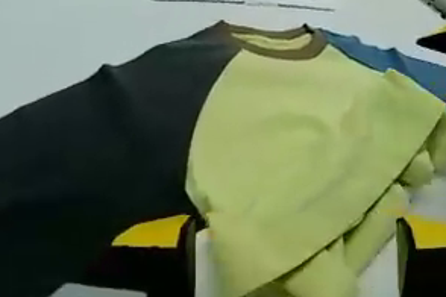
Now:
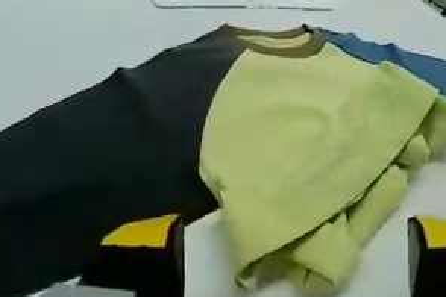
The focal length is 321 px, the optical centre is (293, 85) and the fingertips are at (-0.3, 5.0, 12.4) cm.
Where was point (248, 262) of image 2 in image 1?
[237, 296]
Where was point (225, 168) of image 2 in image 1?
[214, 185]
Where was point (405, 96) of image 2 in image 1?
[411, 108]
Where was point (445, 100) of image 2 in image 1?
out of view
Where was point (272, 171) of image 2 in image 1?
[266, 190]
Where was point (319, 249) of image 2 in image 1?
[314, 280]
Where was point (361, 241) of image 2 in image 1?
[359, 268]
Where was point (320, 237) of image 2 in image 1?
[316, 266]
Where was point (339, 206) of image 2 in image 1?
[337, 232]
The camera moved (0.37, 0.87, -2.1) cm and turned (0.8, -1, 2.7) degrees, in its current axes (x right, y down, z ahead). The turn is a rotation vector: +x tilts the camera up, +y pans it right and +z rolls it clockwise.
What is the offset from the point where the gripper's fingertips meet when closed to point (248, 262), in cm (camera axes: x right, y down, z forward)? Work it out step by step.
In image 1: (237, 296)
Lens distortion: too large to triangulate
Estimated depth ≈ 14.2 cm
Right of the camera ≈ -2.3 cm
Down from the camera ≈ 8.9 cm
Offset = (right, down, depth) - fingertips = (-2.3, 8.9, 14.2) - (-0.3, 5.0, 12.4) = (-2.0, 3.9, 1.8) cm
Between the fingers? no
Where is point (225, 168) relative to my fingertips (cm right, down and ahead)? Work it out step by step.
In image 1: (214, 185)
Lens distortion: small
Without the rotation = (214, 185) rotated by (-0.8, 1, -2.7) degrees = (224, 193)
Shift in y = 193 - 168 = 25 px
Pixels from centre = 193 - 85 = 108 px
Depth = (focal length * move down - pixels from centre * move ahead) / shift = (321 * 0.87 - 108 * (-2.1)) / 25 = (279.27 - (-226.8)) / 25 = 506.07 / 25 = 20.2 cm
Right of the camera ≈ -4.4 cm
Down from the camera ≈ 5.5 cm
Offset = (right, down, depth) - fingertips = (-4.4, 5.5, 20.2) - (-0.3, 5.0, 12.4) = (-4.1, 0.5, 7.8) cm
Between the fingers? no
